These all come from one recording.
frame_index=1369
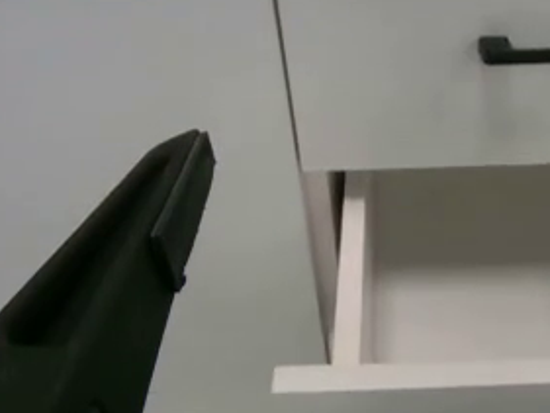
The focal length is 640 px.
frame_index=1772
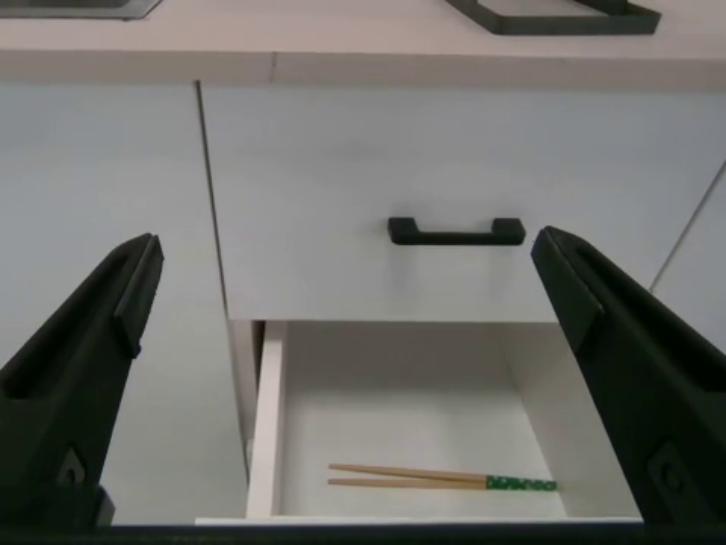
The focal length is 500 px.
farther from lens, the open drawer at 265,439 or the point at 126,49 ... open drawer at 265,439
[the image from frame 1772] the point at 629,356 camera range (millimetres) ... 99
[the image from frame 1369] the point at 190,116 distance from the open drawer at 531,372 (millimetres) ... 288
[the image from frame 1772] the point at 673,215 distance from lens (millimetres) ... 412
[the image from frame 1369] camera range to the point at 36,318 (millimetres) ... 92
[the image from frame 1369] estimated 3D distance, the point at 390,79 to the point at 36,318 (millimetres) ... 377
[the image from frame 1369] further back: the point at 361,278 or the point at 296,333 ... point at 296,333
